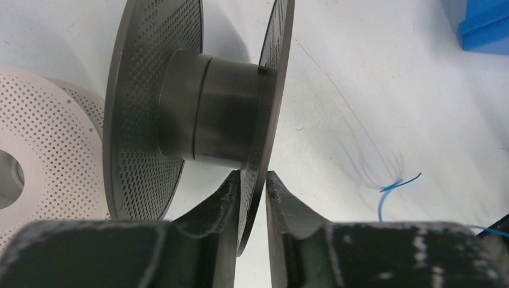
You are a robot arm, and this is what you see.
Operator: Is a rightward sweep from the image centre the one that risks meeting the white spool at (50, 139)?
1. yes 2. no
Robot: 2. no
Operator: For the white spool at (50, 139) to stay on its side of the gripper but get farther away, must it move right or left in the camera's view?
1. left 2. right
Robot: 1. left
